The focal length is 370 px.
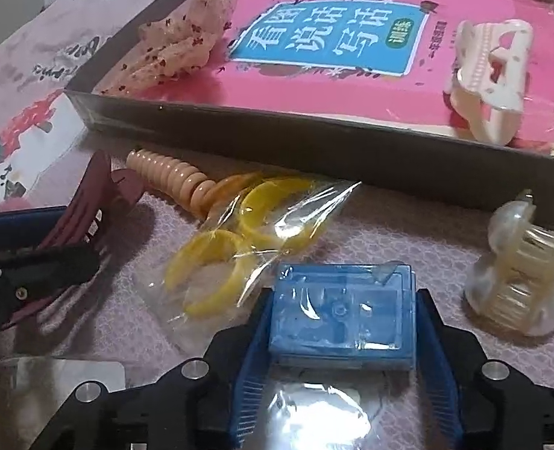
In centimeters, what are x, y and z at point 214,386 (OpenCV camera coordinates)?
(-1.5, 3.7, 7.9)

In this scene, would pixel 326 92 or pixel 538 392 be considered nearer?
pixel 538 392

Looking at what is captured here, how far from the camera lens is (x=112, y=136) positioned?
22.1cm

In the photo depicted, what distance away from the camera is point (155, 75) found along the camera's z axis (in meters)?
0.213

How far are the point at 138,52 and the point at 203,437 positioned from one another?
0.853 feet

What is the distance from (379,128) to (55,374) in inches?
6.41

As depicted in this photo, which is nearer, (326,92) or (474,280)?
(474,280)

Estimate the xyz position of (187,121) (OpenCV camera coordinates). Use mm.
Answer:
(-42, -47, 163)

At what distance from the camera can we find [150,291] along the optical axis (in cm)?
15.2

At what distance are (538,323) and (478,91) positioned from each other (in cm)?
9.5

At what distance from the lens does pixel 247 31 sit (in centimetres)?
24.2

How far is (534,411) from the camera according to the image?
0.054 metres

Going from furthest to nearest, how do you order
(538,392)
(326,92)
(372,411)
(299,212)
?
(326,92) > (299,212) > (372,411) > (538,392)

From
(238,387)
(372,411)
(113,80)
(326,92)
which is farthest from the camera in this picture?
(113,80)

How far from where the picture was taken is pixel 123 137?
215 mm

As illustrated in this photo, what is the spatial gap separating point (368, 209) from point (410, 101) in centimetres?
6.8

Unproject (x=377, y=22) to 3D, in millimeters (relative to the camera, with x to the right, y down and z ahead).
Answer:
(61, -132, 208)

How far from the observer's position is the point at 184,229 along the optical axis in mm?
164

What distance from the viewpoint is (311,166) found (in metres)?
0.150

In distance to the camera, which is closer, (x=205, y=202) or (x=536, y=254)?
(x=536, y=254)

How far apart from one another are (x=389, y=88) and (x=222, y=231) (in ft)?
0.371

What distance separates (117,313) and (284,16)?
222 millimetres

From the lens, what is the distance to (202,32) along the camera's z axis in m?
0.215
